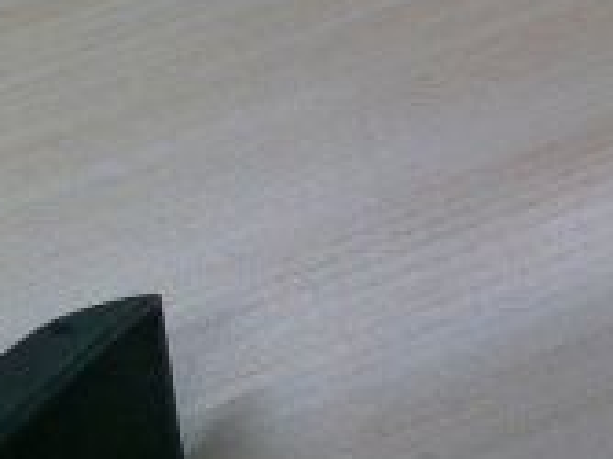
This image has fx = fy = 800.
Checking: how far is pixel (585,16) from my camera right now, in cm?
around 12.5 centimetres

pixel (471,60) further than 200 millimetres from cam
no

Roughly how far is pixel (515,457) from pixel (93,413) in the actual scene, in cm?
around 4.9 centimetres

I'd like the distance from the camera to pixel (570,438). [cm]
around 9.2 centimetres

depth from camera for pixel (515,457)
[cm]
around 9.3 centimetres

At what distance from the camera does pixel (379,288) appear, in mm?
around 108 millimetres

